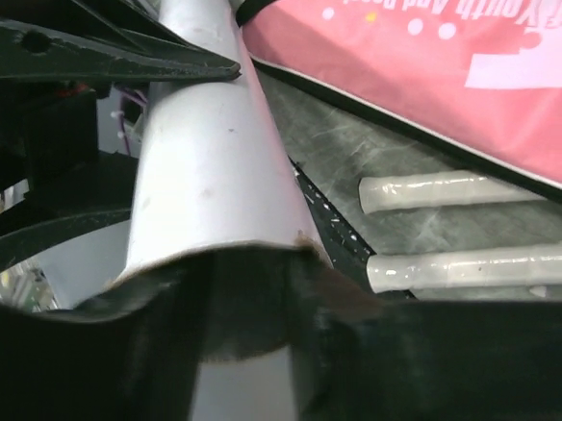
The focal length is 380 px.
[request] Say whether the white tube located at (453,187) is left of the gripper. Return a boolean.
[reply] false
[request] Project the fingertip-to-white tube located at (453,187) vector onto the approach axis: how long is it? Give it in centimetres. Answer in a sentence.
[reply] The approach-axis offset between the TCP and the white tube located at (453,187) is 9.4 cm.
